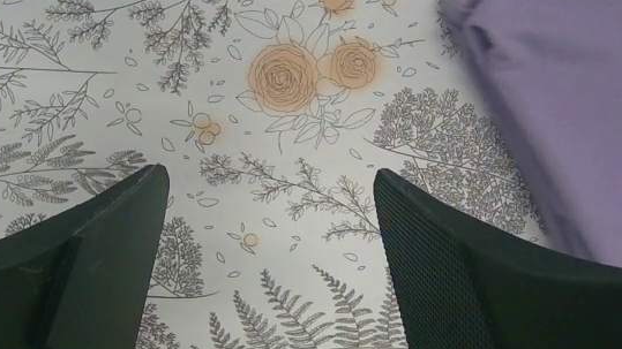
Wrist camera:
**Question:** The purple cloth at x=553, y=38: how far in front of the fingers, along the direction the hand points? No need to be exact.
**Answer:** The purple cloth at x=553, y=38: 0.13 m.

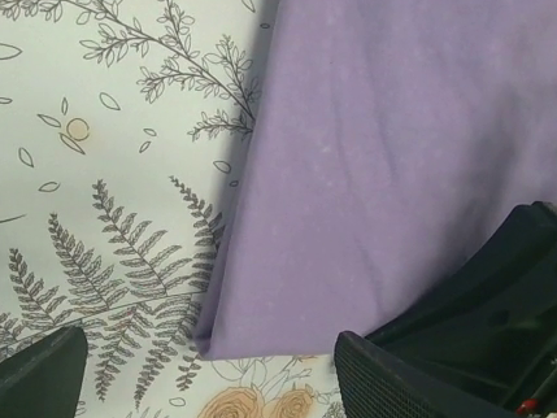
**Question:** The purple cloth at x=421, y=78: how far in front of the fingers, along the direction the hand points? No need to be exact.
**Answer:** The purple cloth at x=421, y=78: 0.14 m.

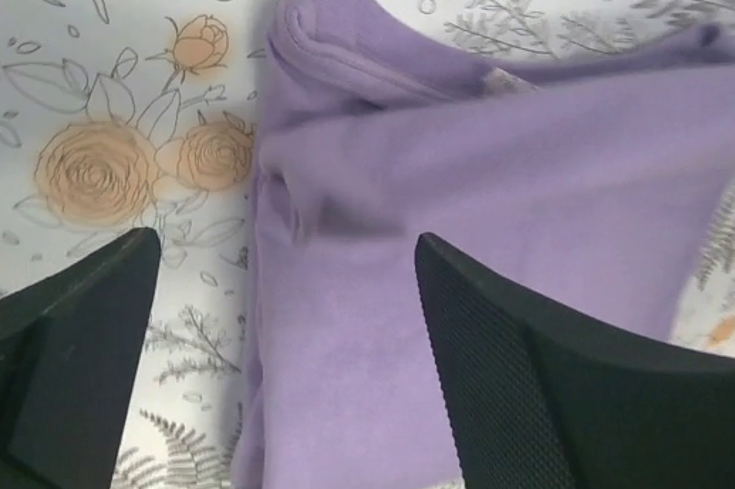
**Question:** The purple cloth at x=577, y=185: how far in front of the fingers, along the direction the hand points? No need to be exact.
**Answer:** The purple cloth at x=577, y=185: 0.04 m.

